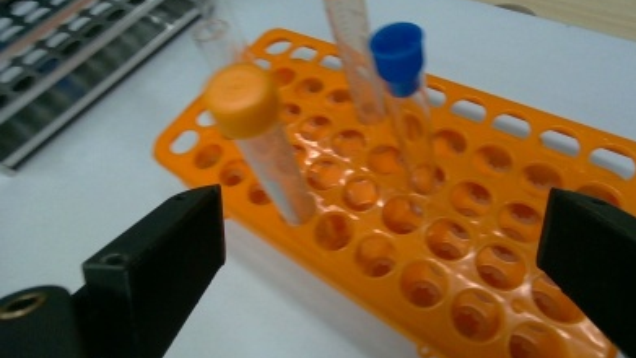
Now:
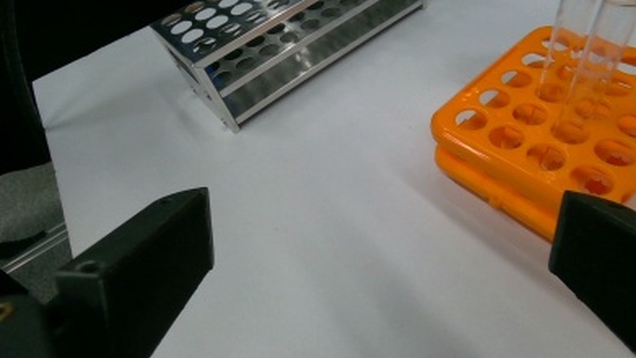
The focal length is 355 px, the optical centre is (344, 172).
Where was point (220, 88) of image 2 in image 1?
out of view
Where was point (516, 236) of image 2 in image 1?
[253, 244]
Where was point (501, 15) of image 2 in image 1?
[287, 8]
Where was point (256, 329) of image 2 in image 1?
out of view
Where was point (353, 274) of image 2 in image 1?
hidden
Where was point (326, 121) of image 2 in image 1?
[105, 148]
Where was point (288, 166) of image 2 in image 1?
[61, 205]
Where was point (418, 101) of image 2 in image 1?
hidden
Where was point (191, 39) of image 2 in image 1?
out of view
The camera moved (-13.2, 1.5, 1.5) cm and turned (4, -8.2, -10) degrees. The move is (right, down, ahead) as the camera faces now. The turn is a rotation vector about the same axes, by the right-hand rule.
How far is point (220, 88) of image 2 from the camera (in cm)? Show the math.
In image 1: out of view, so can't triangulate
Estimated depth ≈ 28.2 cm
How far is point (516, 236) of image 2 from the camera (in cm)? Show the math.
In image 1: (253, 244)
Lens distortion: small
With the camera's turn undone = (253, 244) rotated by (-4, 8.2, 10) degrees = (291, 255)
Disparity in x = 291 - 516 = -225 px
Pixels from centre = 291 - 344 = -53 px
Depth = (focal length × move right - pixels from centre × move ahead) / disparity = (355 × (-13.2) - (-53) × 1.5) / (-225) = (-4686 - (-79.5)) / (-225) = -4606.5 / (-225) = 20.5 cm
